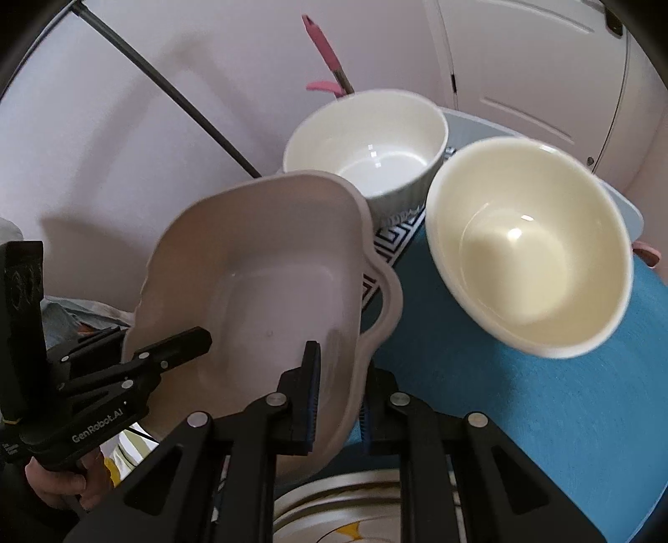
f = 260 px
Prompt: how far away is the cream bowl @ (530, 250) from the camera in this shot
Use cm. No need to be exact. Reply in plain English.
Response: The cream bowl @ (530, 250) appears at a camera distance of 12 centimeters.

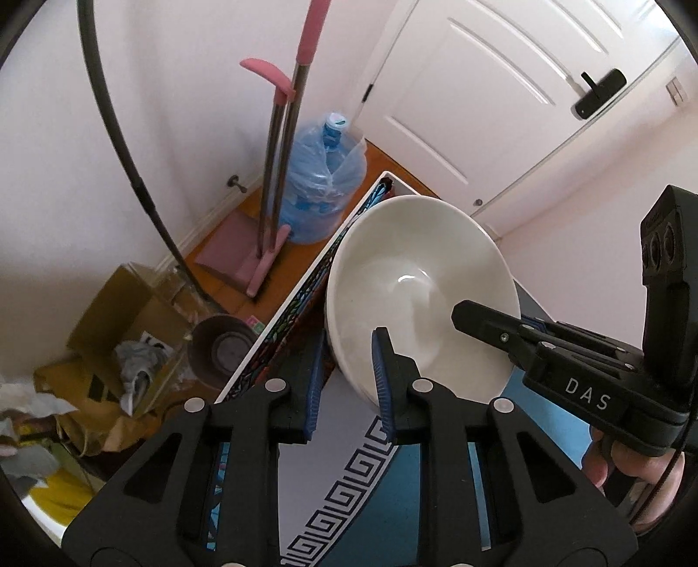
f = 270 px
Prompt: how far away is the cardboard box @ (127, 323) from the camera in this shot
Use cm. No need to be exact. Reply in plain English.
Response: The cardboard box @ (127, 323) appears at a camera distance of 64 centimeters.

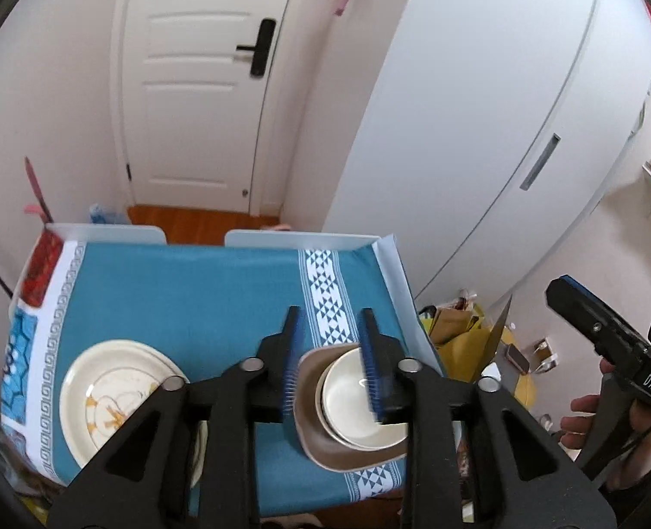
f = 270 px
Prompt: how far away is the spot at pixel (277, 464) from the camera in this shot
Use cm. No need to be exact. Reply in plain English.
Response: The spot at pixel (277, 464) appears at a camera distance of 24 centimeters.

